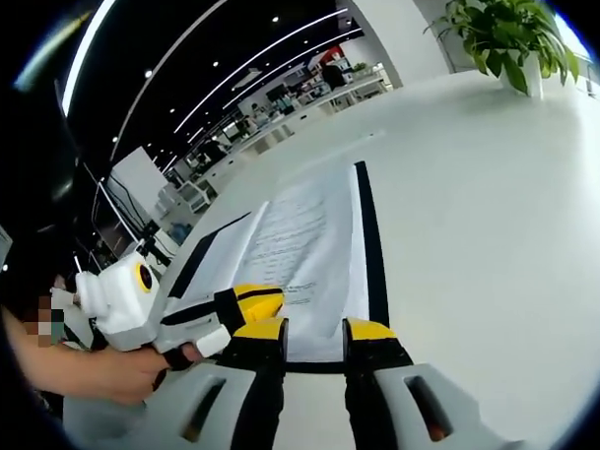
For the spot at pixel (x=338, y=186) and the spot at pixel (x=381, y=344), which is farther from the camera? I'd go with the spot at pixel (x=338, y=186).
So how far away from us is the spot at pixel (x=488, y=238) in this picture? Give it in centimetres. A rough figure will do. The camera is 12 centimeters from the spot at pixel (x=488, y=238).
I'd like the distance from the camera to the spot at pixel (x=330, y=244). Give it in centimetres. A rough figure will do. Approximately 22 centimeters.
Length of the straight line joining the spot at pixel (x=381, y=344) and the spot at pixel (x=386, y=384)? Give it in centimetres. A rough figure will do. Close to 3 centimeters.
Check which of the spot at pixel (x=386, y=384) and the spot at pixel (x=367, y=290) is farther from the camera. My answer is the spot at pixel (x=367, y=290).
